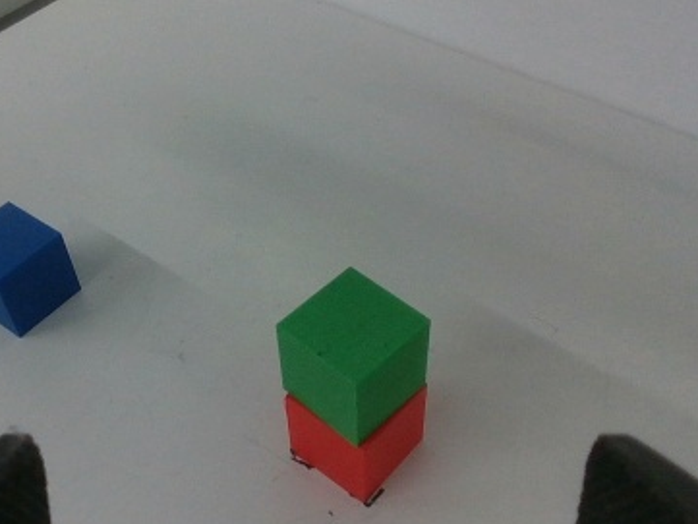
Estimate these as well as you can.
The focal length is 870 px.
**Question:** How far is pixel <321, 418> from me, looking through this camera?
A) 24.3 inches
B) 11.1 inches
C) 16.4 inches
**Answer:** C)

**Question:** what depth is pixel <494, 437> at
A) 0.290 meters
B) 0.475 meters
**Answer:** B)

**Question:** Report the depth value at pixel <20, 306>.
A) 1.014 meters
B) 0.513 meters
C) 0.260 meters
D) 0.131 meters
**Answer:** B)

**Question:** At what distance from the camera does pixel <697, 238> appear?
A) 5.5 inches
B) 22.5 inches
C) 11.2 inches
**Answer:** B)

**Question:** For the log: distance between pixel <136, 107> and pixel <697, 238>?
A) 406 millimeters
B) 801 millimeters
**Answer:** A)

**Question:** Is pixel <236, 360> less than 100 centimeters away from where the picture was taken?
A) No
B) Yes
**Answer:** B)

